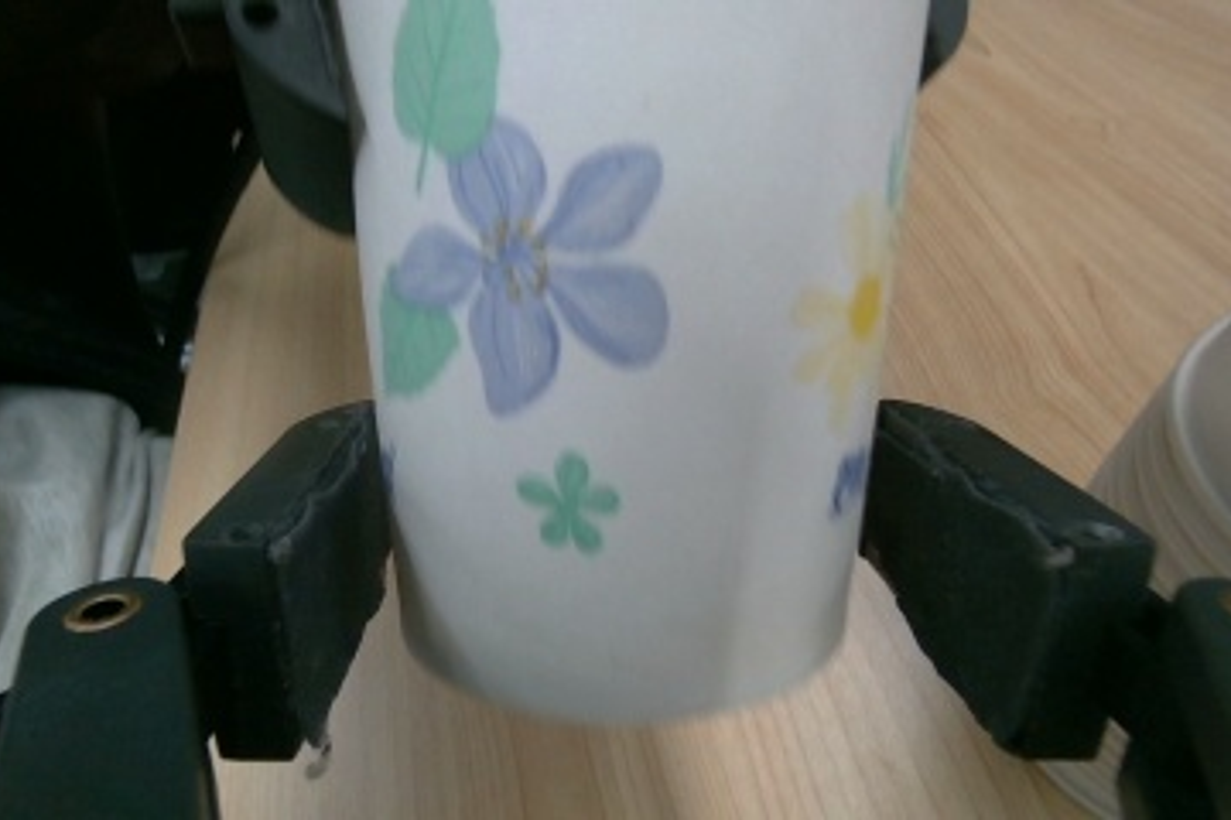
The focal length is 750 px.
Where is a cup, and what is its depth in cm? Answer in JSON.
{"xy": [630, 155], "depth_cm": 5.9}
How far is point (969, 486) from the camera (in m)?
0.077
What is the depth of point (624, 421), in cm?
7.9
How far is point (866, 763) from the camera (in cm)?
18.4
